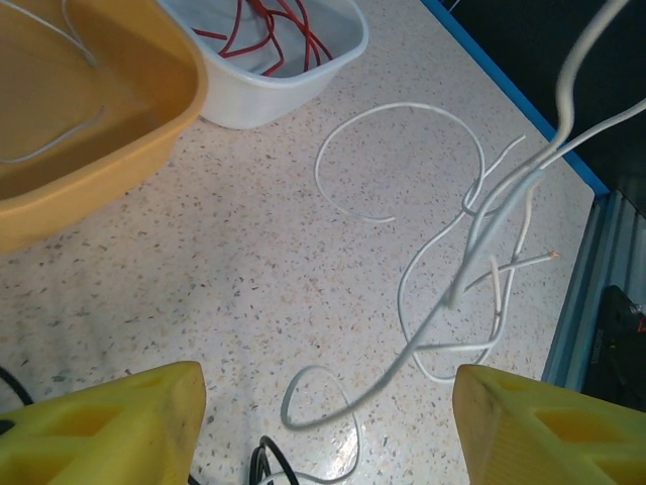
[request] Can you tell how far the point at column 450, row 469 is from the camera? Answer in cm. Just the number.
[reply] 25.6
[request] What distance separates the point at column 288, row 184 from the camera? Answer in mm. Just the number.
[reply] 292
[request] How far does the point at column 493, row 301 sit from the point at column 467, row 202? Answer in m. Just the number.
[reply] 0.101
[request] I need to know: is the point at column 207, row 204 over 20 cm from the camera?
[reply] yes
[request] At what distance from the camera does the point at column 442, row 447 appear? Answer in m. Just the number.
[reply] 0.260
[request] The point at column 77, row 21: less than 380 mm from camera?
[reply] yes
